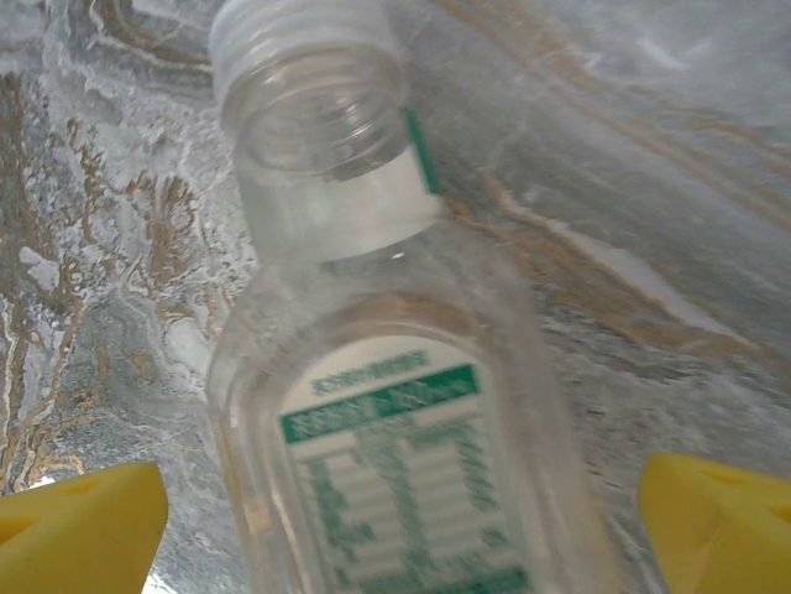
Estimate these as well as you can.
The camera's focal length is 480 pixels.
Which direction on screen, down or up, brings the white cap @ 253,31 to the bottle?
Down
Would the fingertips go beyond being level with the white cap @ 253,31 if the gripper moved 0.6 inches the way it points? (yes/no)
No
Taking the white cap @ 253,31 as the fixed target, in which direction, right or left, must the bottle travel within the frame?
Left
